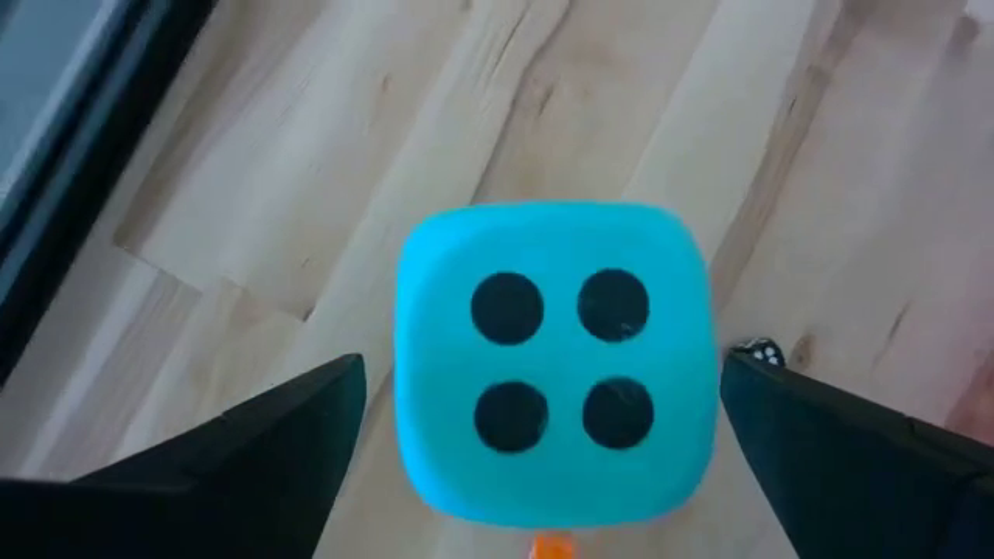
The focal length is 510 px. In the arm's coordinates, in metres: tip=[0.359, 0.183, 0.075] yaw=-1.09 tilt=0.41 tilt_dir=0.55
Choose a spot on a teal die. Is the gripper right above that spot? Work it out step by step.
Teal die: pixel (552, 361)
Spot straight below the gripper: (545, 367)
Gap right in the picture ≈ 0.001 m
Gap up in the picture ≈ 0.002 m
Picture right, in the arm's axes = (cos(yaw), sin(yaw)) = (cos(-1.09), sin(-1.09)) = (0.462, -0.887)
Picture up, in the arm's axes = (-sin(yaw), cos(yaw)) = (0.887, 0.462)
Move = gap right × picture right + gap up × picture up = 0.001 × (0.462, -0.887) + 0.002 × (0.887, 0.462) = (0.002, 0.000) m
Goal = tip + move = (0.359, 0.183) + (0.002, 0.000) = (0.361, 0.183) m
Length of the move = √(0.002² + 0.000²) = 0.002 m
Lined up (within 0.02 m)? 0.002 < 0.02, so yes
